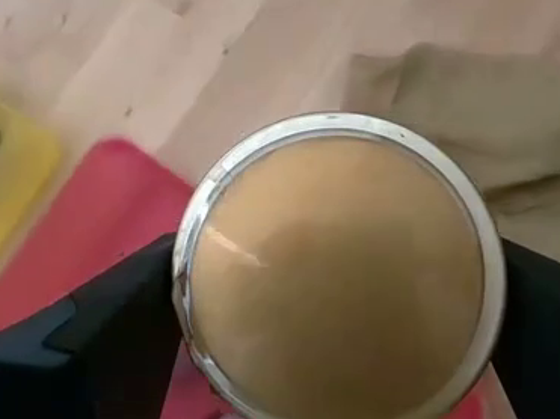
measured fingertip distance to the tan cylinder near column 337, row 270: 1.0 inches
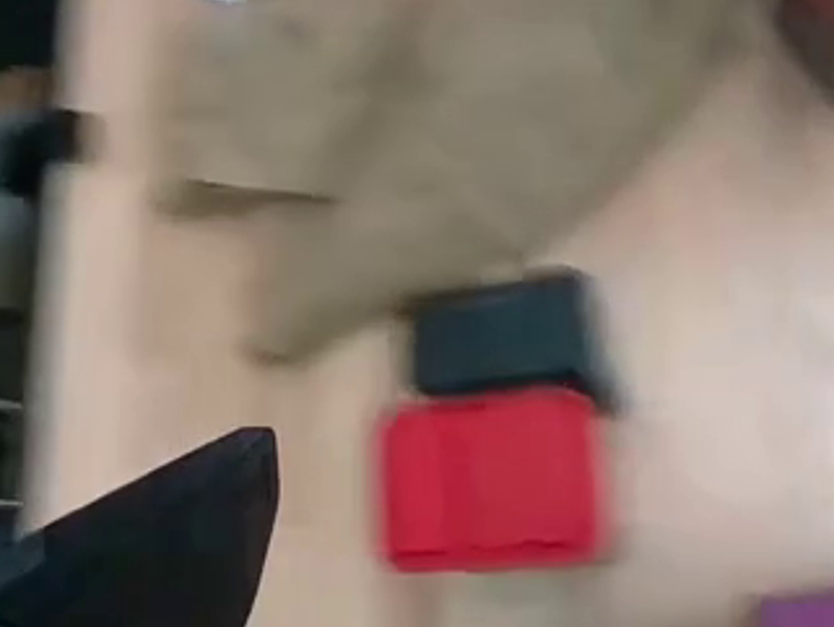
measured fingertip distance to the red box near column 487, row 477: 5.0 inches
